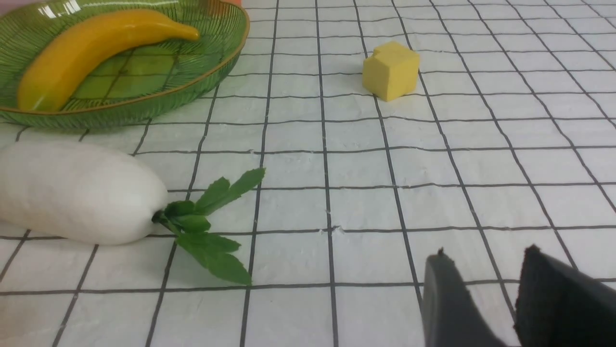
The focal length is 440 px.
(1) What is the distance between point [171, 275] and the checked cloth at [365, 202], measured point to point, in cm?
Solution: 14
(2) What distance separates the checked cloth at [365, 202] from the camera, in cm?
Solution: 31
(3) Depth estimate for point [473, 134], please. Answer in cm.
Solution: 36
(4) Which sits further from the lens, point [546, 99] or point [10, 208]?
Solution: point [546, 99]
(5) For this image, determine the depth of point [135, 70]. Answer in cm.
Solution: 44
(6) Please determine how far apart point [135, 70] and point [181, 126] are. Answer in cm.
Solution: 12
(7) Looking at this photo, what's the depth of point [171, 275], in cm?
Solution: 27
